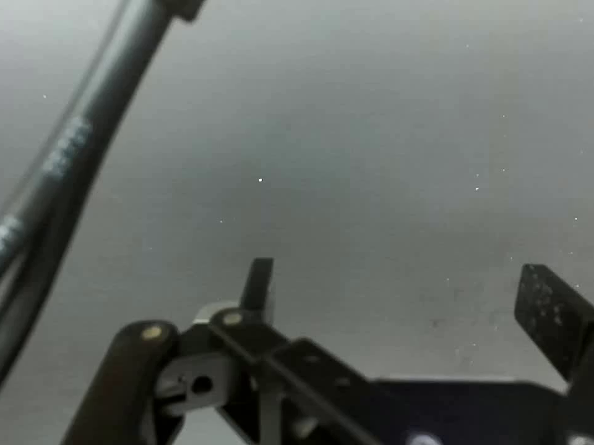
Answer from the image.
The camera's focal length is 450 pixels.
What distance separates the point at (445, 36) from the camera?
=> 370 mm
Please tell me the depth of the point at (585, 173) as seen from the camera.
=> 416 mm
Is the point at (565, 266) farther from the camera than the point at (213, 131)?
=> yes
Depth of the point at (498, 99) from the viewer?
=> 389 mm
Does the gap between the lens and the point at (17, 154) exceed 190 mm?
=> yes
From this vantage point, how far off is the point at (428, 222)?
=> 428 mm
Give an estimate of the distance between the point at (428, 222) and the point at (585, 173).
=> 152 mm
